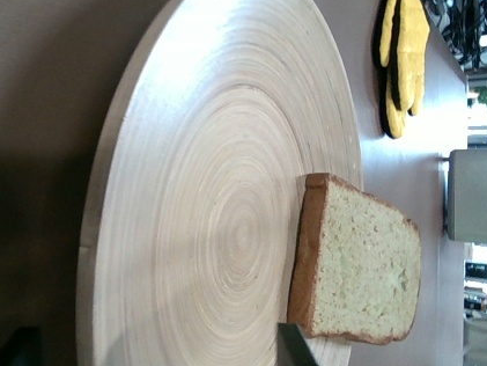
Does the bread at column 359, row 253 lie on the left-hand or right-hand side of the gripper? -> right
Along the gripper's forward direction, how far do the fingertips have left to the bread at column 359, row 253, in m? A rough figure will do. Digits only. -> 0.17
